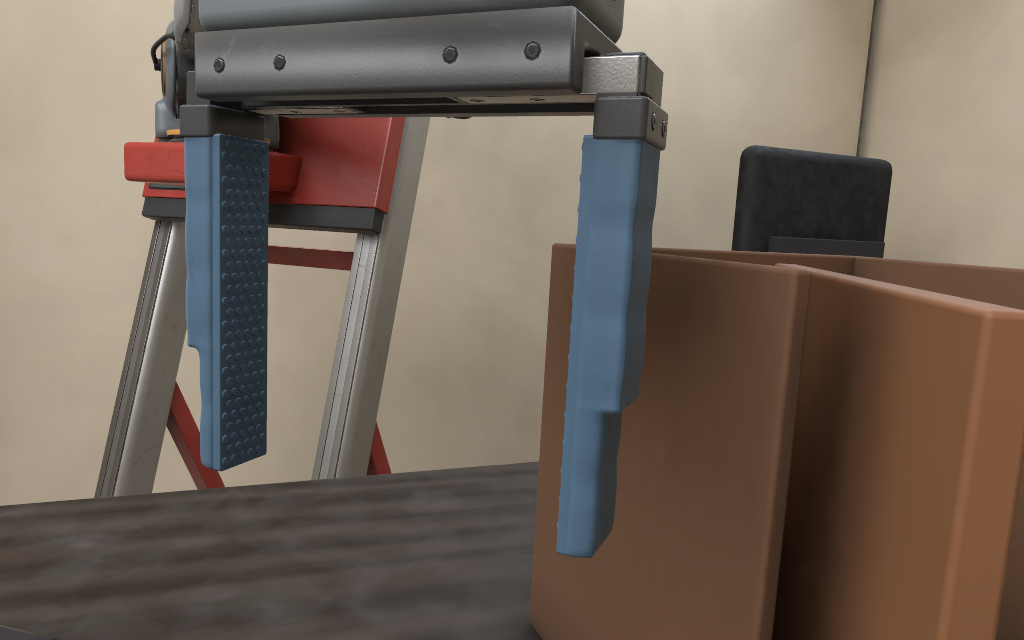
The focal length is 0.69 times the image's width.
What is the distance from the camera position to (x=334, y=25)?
208mm

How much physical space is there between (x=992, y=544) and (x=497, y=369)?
1.770 meters

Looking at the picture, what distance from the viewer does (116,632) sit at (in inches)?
15.20

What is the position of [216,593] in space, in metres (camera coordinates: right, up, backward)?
(-0.177, -0.164, -0.430)

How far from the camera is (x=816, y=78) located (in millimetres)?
2182

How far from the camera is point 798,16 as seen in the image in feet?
6.971

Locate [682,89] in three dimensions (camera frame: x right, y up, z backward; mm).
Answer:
(479, 648, -2015)

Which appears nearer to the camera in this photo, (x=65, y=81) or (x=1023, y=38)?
(x=65, y=81)

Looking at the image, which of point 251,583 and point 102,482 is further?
point 102,482

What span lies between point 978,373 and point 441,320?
1.711 metres

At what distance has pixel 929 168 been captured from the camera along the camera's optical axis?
81.52 inches

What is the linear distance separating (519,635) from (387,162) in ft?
2.281

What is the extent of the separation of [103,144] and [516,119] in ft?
3.106

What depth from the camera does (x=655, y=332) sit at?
0.966 ft

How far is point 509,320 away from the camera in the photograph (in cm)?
192.0

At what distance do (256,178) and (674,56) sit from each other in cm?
193.6

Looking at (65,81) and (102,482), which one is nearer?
(102,482)

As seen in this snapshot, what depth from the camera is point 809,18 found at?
84.28 inches

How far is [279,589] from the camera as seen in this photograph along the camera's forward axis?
1.439ft

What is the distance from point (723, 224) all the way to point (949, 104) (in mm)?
691

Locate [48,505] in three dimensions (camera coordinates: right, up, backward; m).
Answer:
(-0.350, -0.140, -0.541)

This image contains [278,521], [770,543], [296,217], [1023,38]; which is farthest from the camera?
[1023,38]

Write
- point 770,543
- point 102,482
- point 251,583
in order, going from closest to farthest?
point 770,543 → point 251,583 → point 102,482
